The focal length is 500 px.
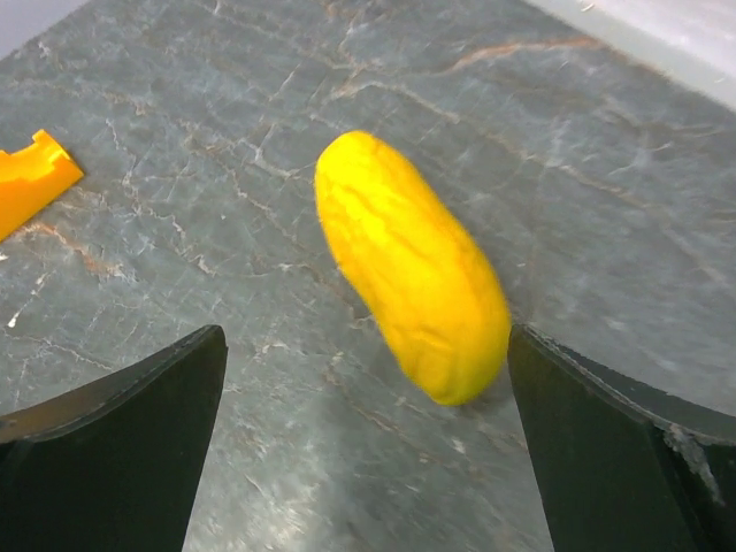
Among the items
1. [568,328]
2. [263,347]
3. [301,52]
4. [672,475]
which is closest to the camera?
[672,475]

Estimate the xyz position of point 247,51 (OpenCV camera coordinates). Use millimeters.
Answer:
(-75, -141, 311)

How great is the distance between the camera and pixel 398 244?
6.74 inches

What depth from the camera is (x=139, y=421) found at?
0.094 meters

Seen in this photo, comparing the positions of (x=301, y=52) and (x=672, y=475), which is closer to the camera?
(x=672, y=475)

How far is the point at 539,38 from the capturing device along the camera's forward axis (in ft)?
0.855

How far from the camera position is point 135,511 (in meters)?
0.092

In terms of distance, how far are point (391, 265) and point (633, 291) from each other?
98 millimetres

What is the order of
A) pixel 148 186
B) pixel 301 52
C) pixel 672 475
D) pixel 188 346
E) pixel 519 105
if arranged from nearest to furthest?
pixel 672 475, pixel 188 346, pixel 519 105, pixel 148 186, pixel 301 52

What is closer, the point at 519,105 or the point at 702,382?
the point at 702,382

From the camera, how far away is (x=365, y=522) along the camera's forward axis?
0.583 ft

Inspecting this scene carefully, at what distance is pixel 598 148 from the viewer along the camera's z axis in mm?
223

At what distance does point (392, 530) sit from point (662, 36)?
25.8 centimetres

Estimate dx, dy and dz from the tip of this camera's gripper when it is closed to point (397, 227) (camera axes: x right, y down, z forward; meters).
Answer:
(0.011, -0.034, 0.025)

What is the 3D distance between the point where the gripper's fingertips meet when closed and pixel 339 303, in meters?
0.070

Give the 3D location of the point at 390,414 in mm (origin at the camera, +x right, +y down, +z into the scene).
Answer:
(9, 54, 193)

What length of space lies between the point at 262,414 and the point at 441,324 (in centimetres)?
9.0

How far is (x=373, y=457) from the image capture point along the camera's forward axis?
18.7cm

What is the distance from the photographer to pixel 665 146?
21.6 centimetres

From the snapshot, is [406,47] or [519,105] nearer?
[519,105]

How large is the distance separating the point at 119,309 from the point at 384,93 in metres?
0.176

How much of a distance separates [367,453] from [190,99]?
9.28 inches

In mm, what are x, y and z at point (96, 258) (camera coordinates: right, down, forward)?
(-144, -9, 264)

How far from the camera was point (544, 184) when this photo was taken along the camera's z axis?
0.728 ft

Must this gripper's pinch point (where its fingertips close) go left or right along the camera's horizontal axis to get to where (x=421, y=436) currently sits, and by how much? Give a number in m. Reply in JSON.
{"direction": "right", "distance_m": 0.021}

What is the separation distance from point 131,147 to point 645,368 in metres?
0.290

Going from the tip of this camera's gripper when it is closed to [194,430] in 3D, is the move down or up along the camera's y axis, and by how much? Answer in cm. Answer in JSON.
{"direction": "down", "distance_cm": 2.1}
